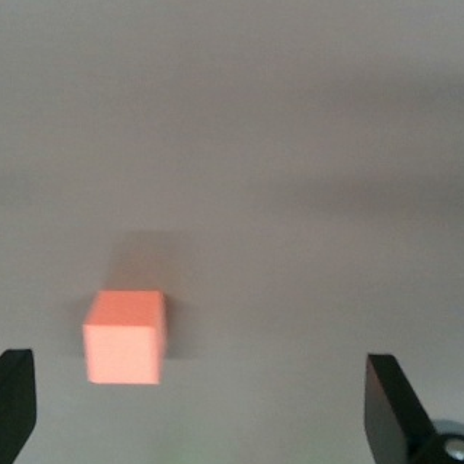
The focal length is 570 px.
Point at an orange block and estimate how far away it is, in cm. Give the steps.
Position in the image: (124, 335)
Opposite edges: (125, 290), (125, 384)
Apparent size = 384 − 290 = 94 px
Real size ≈ 8.7 cm
Distance from the camera = focal length × real size / apparent size = 570 × 8.7 / 94 = 52.8 cm
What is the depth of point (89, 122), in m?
0.496
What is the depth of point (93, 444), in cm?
62.1
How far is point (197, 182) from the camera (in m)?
0.516
